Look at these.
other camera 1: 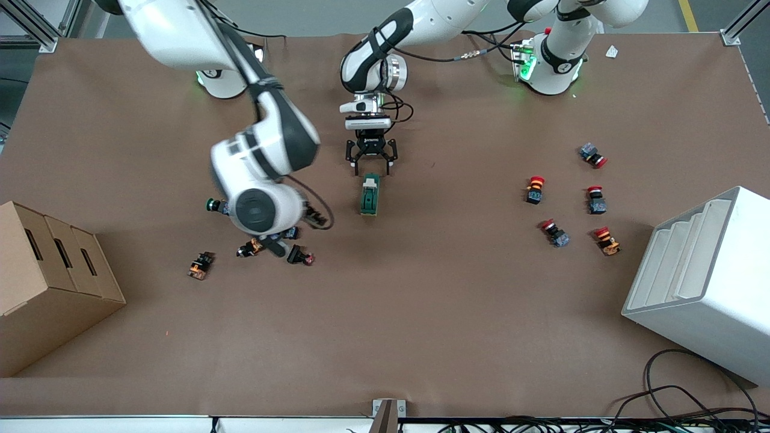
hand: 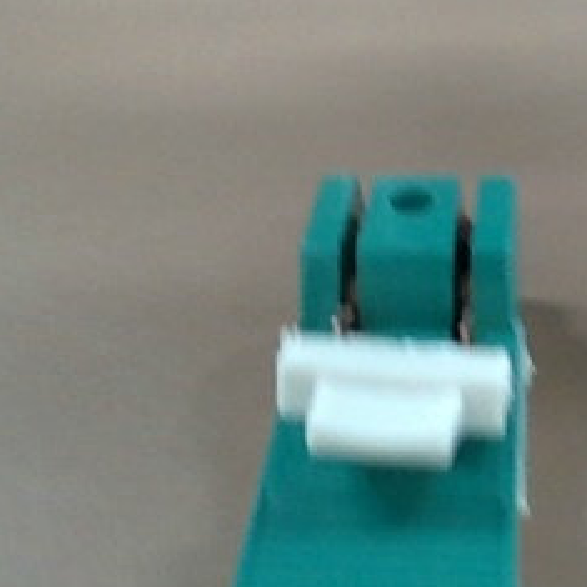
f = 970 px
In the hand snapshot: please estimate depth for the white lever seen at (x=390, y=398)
6.2 inches
